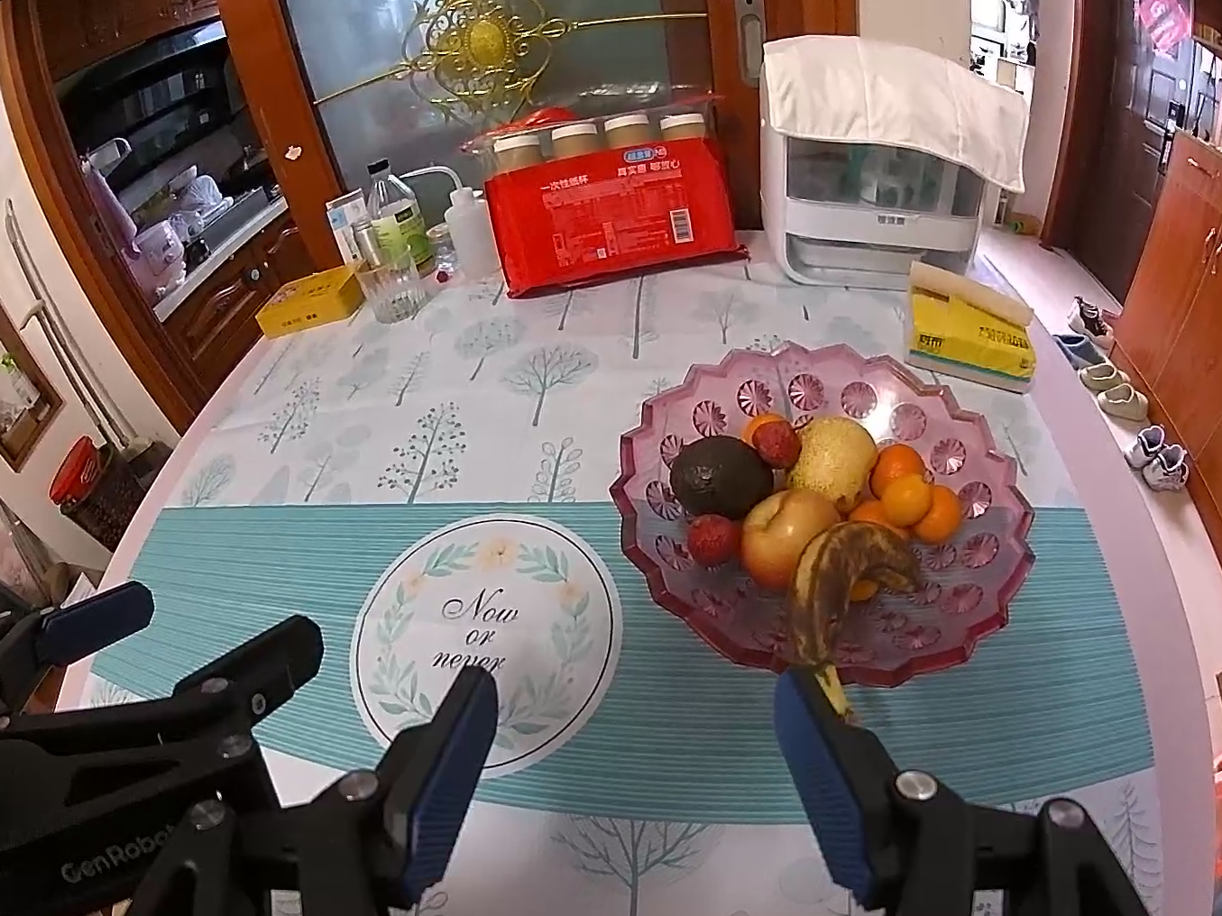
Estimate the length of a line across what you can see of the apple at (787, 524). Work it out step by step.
Physical span ~ 6.3 cm
Edges: (749, 575), (813, 492)
Span in the image = sqrt((813 - 749)**2 + (575 - 492)**2) = 105 px
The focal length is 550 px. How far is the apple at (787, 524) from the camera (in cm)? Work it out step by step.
Depth = focal length * physical span / span in the image = 550 * 6.3 / 105 = 33.0 cm
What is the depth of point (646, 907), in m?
0.253
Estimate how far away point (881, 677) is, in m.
0.248
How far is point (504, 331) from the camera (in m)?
0.591
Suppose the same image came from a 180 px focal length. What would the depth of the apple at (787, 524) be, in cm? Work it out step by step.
Depth = focal length * physical span / span in the image = 180 * 6.3 / 105 = 10.8 cm
